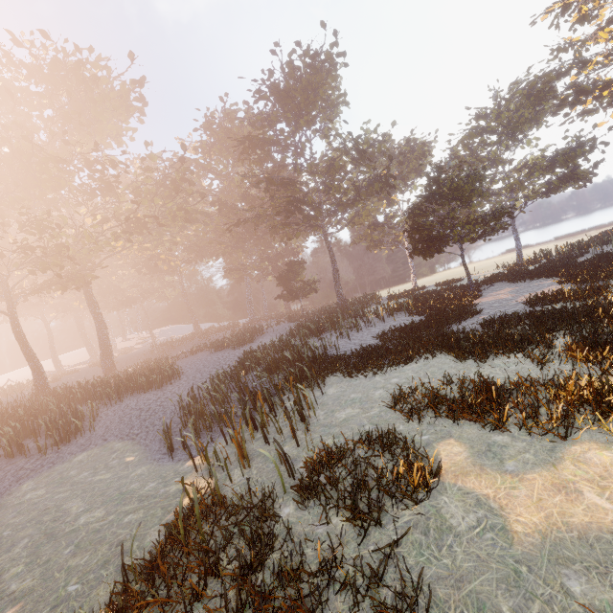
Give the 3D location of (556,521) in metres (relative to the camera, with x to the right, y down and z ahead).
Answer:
(3.23, 2.78, 3.97)

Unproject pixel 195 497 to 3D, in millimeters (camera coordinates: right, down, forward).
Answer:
(-2029, 3504, 5621)

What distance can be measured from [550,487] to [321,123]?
36.0 meters

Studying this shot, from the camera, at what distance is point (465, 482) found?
507cm

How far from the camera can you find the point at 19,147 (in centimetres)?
2330

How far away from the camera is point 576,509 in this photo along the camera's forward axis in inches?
160

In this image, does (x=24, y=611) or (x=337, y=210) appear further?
(x=337, y=210)

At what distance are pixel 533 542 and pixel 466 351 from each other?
715cm

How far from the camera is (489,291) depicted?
67.5 feet

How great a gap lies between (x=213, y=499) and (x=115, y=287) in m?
57.5

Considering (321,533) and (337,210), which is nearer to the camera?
(321,533)

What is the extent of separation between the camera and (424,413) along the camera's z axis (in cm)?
761

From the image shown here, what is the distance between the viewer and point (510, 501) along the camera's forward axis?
446cm

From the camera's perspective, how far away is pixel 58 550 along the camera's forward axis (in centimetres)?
662

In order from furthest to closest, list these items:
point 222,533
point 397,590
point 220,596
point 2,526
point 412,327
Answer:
point 412,327, point 2,526, point 222,533, point 220,596, point 397,590

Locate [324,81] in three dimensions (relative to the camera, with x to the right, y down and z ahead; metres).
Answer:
(1.86, -23.61, 32.22)

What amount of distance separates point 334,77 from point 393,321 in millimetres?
25347

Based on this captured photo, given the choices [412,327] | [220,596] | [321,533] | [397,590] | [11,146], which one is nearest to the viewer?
[397,590]

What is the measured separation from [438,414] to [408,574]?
3664mm

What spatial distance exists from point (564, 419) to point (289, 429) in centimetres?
648

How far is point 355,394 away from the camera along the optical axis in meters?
10.2

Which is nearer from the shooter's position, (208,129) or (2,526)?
(2,526)

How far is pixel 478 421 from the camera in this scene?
627 centimetres
